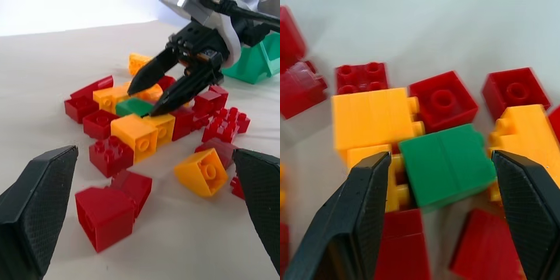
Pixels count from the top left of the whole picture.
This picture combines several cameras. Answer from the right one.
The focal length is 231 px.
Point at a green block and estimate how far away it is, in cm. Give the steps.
Pixel: (448, 164)
Edges: (409, 178), (485, 153)
Apparent span = √((485 - 409)² + (178 - 153)²) = 80 px
Physical span ≈ 3.9 cm
Distance = focal length · physical span / apparent span = 231 · 3.9 / 80 = 11.3 cm
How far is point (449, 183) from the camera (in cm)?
10.3
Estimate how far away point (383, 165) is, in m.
0.093
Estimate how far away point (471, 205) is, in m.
0.122
